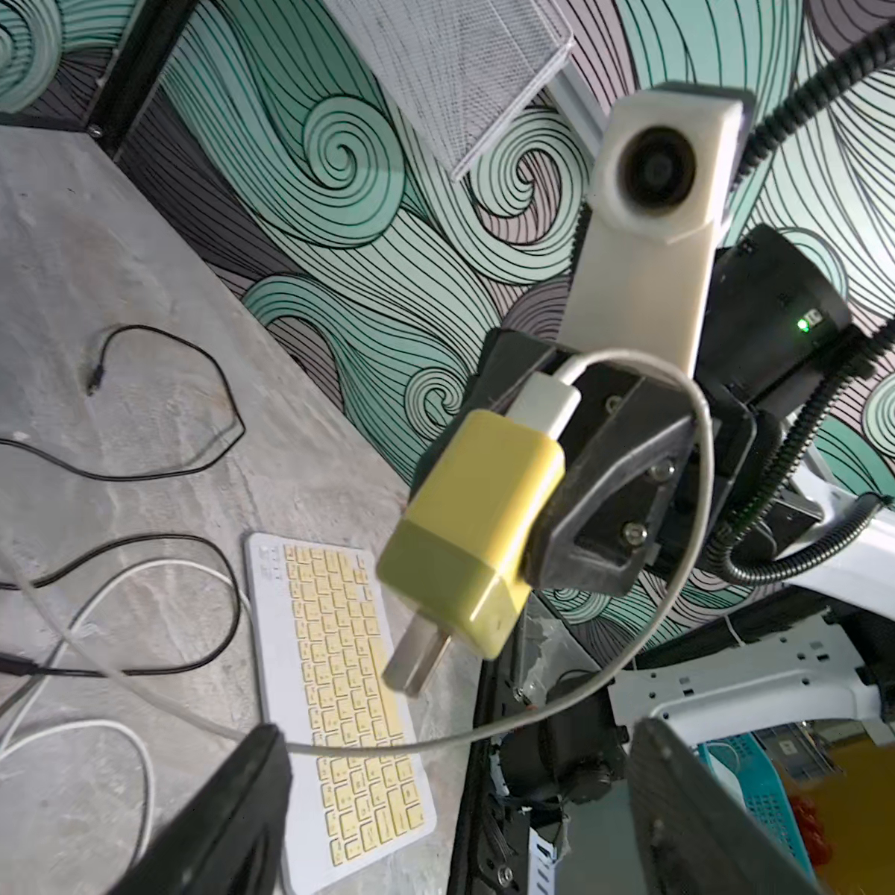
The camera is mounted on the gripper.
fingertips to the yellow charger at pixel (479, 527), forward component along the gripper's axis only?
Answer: Approx. 26 millimetres
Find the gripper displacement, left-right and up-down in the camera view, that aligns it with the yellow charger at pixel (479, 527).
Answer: Right: 5 millimetres; up: 28 millimetres
